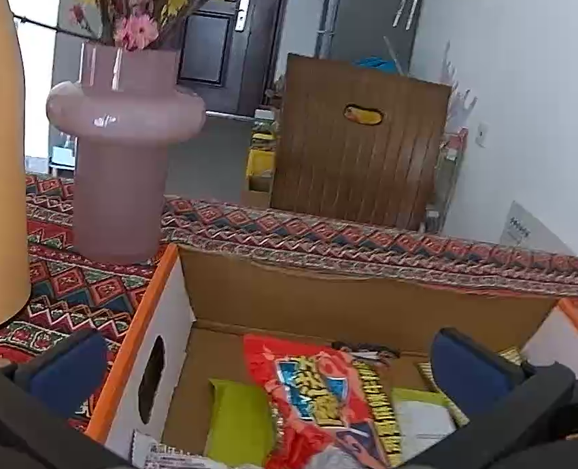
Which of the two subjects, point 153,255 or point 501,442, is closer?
point 501,442

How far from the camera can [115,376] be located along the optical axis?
225mm

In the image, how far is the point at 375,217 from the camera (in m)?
1.23

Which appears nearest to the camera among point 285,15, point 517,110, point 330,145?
point 330,145

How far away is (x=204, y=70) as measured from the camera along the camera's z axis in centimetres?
445.4

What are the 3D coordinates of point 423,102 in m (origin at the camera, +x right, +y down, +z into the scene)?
(0.317, -0.305, 1.129)

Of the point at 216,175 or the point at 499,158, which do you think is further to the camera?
the point at 216,175

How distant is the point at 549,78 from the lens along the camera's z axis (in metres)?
1.38

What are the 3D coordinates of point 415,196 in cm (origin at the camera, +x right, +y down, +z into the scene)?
(30.6, -9.1, 120.6)

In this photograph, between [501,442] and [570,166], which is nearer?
[501,442]

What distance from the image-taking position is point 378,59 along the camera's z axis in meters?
2.88

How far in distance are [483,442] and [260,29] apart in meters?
4.69

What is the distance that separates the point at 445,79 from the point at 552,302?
6.993 feet

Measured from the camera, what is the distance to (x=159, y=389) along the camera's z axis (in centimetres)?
28.8

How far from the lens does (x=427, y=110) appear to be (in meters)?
1.13

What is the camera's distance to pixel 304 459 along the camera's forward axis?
0.24 meters

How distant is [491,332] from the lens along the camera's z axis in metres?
0.40

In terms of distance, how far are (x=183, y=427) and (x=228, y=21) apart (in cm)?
454.8

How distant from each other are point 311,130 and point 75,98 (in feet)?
2.62

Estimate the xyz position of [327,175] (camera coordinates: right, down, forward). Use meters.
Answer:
(0.090, -0.137, 1.182)

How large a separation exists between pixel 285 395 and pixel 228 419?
51 millimetres

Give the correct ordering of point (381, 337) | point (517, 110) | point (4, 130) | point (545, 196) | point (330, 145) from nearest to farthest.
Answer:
point (4, 130)
point (381, 337)
point (330, 145)
point (545, 196)
point (517, 110)

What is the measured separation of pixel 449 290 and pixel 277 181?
84.0 centimetres
